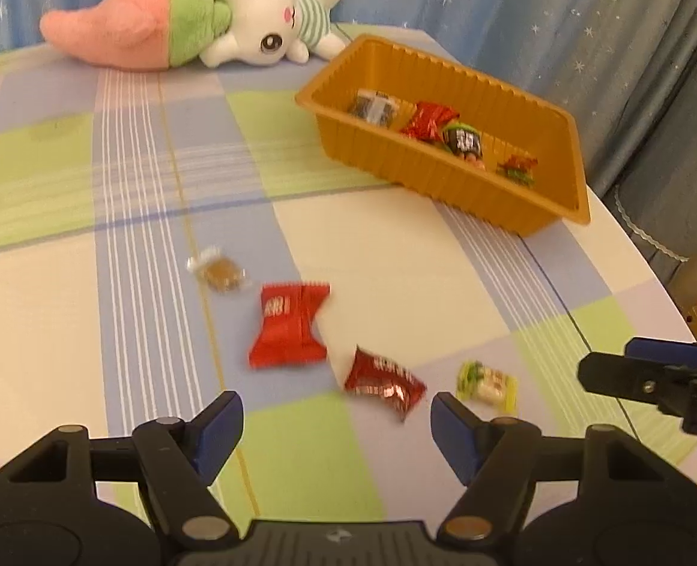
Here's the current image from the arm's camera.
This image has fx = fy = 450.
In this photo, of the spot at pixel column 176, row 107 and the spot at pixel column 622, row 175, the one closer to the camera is the spot at pixel column 176, row 107.
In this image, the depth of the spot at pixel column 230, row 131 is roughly 416 millimetres.
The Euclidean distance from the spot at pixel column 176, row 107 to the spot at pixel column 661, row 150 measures 1306 millimetres.
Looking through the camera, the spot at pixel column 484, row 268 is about 375 millimetres away.
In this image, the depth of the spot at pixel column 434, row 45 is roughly 681 millimetres.
